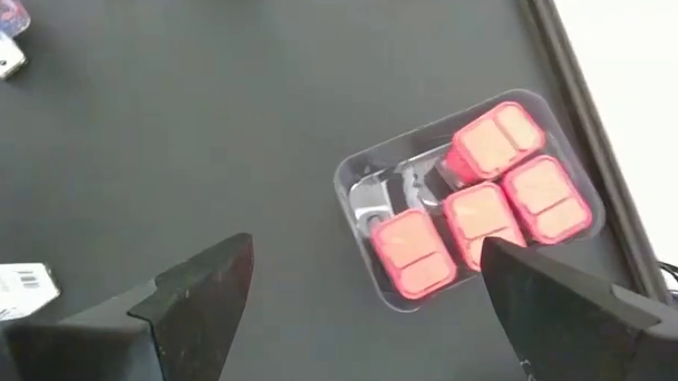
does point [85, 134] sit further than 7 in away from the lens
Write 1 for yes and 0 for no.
1
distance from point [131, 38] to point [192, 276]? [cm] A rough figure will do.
47
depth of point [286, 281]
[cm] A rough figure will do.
38
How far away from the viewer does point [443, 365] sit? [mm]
354
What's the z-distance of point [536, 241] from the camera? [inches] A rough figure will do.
12
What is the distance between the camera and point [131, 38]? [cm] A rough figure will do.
43
